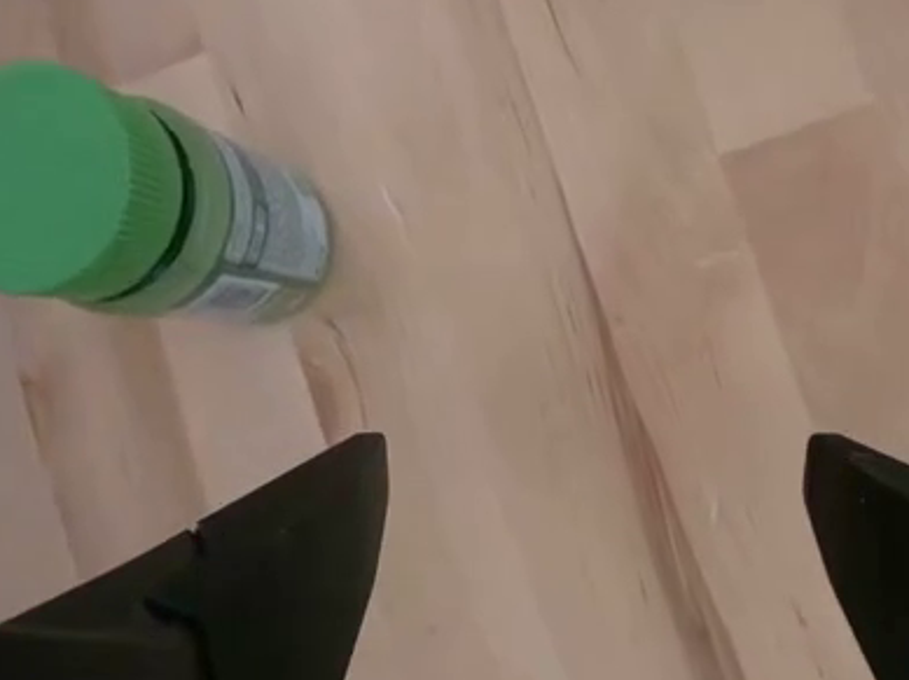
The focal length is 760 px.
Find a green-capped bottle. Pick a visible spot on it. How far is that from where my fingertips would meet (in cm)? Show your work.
Where the fingertips would meet: pixel (607, 461), depth ≈ 10.9 cm
Green-capped bottle: pixel (57, 178), depth ≈ 13.4 cm
Ahead = object depth - fingertip depth = 13.4 - 10.9 = 2.5 cm
Right of the fingertips ≈ -9.5 cm
Down from the fingertips ≈ -4.6 cm
Total distance = √(ahead² + right² + down²) = √(2.5² + (-9.5)² + (-4.6)²) = 10.8 cm
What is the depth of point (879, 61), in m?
0.214
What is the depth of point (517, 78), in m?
0.224
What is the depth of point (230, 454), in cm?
23.0
